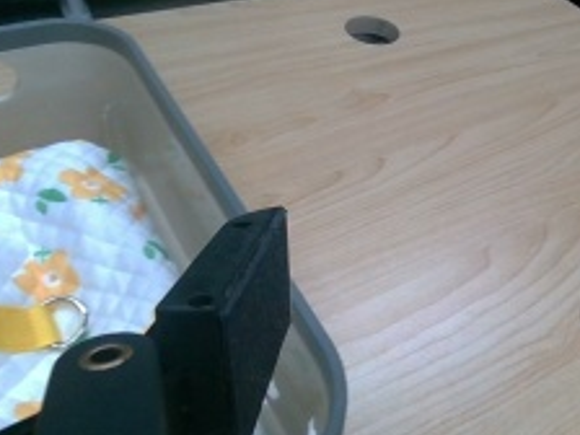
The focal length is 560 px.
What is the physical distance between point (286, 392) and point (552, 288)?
177 millimetres

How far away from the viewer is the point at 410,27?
1.667ft

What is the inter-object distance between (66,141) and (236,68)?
0.493 feet

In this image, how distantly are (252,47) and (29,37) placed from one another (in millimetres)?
194

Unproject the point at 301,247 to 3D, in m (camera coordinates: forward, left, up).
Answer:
(0.329, -0.008, -0.017)

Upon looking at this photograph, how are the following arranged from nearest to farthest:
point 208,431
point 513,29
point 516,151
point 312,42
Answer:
1. point 208,431
2. point 516,151
3. point 312,42
4. point 513,29

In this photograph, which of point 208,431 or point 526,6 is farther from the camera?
point 526,6

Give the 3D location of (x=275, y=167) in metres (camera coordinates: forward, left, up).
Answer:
(0.372, 0.008, 0.033)

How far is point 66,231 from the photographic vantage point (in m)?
0.281

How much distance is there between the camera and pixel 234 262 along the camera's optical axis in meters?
0.082

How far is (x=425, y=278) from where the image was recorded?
31.5cm

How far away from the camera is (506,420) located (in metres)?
0.258

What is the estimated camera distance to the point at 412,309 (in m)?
0.301

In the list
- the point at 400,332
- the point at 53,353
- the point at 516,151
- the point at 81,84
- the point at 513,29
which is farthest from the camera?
the point at 513,29

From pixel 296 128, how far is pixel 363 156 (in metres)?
0.053

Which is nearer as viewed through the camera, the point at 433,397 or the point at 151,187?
the point at 433,397

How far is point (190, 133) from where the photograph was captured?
0.257m

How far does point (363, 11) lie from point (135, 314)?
14.79 inches

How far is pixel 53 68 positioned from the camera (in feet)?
1.047

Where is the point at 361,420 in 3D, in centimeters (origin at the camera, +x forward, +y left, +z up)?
(26.0, -3.3, -9.5)

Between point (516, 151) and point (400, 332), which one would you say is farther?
point (516, 151)

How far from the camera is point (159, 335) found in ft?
0.240

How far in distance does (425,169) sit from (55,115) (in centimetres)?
22.5
